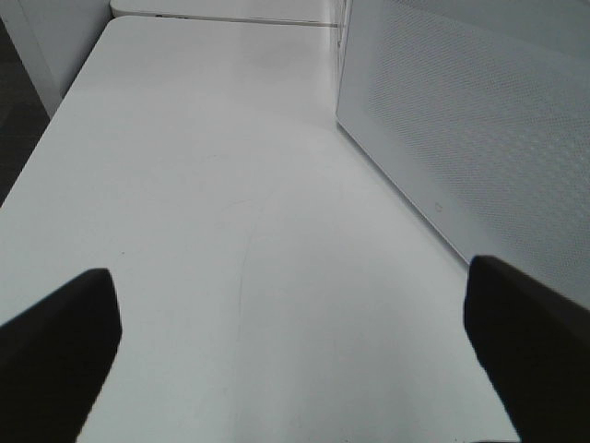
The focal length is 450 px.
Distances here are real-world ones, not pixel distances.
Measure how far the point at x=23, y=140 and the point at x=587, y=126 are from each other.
approx 168.2 cm

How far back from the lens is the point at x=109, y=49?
That's 64.6 cm.

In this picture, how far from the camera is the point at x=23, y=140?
154.7 cm or so.

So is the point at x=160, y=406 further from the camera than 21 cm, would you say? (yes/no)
yes

